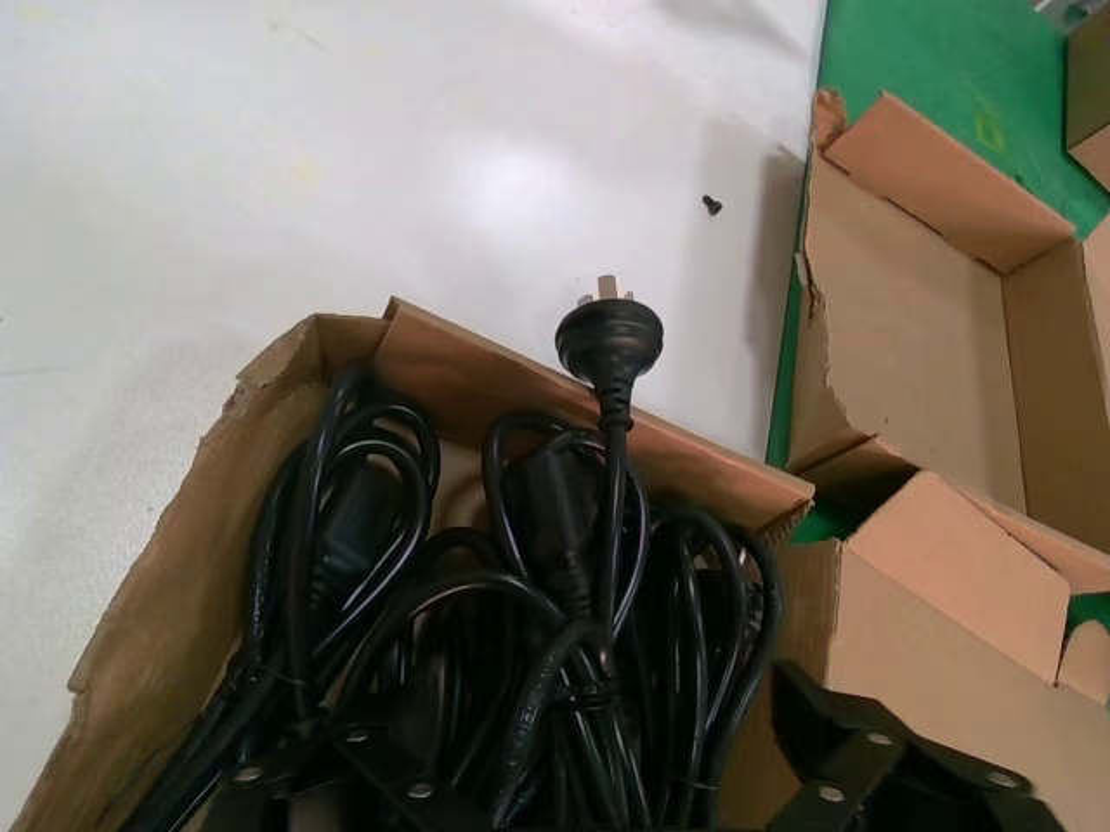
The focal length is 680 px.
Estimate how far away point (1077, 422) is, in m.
0.394
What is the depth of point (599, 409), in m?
0.229
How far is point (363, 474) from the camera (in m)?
0.226
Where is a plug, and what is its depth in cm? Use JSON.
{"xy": [611, 338], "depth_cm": 21.8}
